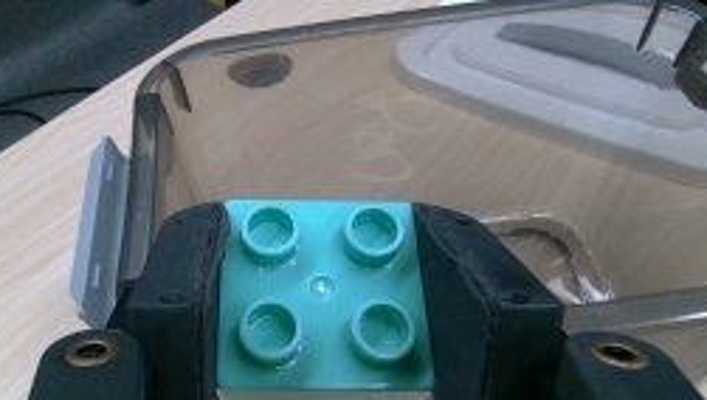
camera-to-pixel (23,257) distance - 347 mm
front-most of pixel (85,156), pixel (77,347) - pixel (77,347)
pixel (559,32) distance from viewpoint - 290 mm
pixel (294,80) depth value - 281 mm
